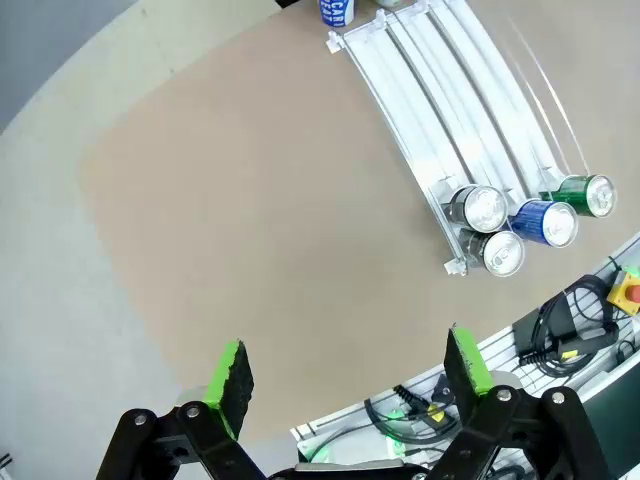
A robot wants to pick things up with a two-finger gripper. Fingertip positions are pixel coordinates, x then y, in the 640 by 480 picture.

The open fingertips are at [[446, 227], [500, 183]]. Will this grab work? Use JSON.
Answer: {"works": true}

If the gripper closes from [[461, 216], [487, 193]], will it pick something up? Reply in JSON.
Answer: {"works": false, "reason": "too_narrow"}

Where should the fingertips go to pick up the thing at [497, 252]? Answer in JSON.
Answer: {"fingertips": [[462, 255], [514, 223]]}

